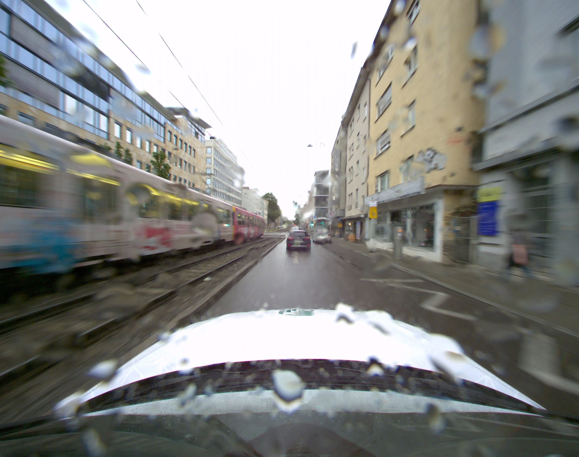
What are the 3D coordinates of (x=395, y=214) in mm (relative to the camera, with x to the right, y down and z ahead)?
(8821, -1070, 18717)

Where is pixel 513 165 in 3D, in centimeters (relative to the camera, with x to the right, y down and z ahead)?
(633, -175, 624)

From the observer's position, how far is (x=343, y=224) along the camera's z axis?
107 feet

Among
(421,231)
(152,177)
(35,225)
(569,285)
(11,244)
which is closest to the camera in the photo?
(11,244)

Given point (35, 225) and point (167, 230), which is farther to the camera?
point (167, 230)

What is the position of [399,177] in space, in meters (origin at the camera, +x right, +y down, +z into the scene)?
(6.46, -2.96, 13.21)

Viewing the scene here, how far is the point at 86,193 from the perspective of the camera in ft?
17.9

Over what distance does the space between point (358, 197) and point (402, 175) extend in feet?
31.2

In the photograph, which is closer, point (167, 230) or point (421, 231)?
point (167, 230)

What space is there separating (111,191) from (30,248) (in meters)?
2.22

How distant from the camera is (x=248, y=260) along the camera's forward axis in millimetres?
10141

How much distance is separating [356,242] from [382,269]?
1458cm

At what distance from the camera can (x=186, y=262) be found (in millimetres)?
9744

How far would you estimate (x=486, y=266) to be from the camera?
6.94 meters

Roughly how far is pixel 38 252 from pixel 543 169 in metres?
12.3

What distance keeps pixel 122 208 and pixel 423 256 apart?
12361 millimetres

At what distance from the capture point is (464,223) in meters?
9.10

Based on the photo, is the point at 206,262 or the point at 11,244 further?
the point at 206,262

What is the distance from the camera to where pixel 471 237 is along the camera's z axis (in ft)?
30.1

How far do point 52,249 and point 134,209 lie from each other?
2.62 metres

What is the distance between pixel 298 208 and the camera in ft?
144

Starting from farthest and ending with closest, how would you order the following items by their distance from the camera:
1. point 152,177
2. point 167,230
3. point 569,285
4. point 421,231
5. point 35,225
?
point 421,231 → point 167,230 → point 152,177 → point 569,285 → point 35,225

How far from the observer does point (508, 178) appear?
651cm
